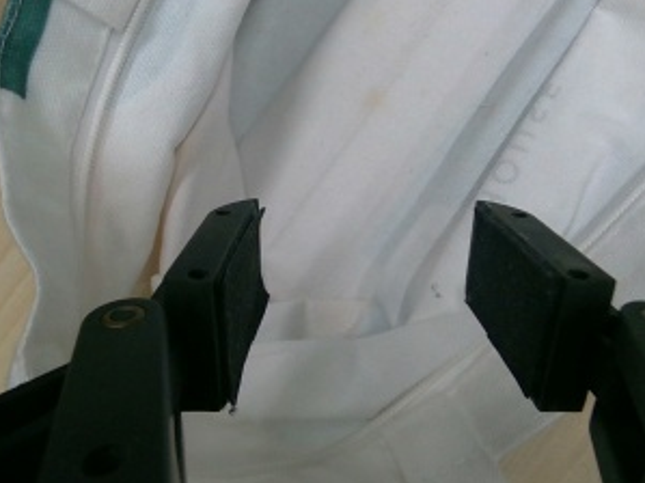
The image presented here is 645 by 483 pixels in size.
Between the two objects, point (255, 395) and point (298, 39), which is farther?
point (298, 39)

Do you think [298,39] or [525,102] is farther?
[298,39]

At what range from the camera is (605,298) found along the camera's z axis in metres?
0.07

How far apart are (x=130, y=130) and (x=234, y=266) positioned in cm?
8.3

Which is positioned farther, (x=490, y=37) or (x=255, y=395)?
(x=490, y=37)

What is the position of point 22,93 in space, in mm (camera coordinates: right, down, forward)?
(-81, -40, 127)

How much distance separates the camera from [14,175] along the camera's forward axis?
116 mm

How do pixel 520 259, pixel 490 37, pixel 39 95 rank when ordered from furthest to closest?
pixel 490 37
pixel 39 95
pixel 520 259

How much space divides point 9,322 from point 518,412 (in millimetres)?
212

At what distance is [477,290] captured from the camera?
108 mm

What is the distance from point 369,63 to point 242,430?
145mm

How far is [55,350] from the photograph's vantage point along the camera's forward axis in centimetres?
11.1

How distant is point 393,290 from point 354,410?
4.5 centimetres

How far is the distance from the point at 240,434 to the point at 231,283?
0.08 meters

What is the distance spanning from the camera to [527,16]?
17.8cm

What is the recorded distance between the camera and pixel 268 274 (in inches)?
7.53

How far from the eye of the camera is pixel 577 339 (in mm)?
77

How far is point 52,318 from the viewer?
10.9cm

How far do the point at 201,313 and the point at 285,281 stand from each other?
0.370ft

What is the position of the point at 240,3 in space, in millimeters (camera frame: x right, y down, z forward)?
(-27, -78, 153)

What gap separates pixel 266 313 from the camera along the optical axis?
0.17 meters

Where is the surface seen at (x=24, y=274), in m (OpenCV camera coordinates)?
(-0.133, 0.015, 0.212)

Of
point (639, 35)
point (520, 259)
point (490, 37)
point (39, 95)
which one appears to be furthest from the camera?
point (490, 37)
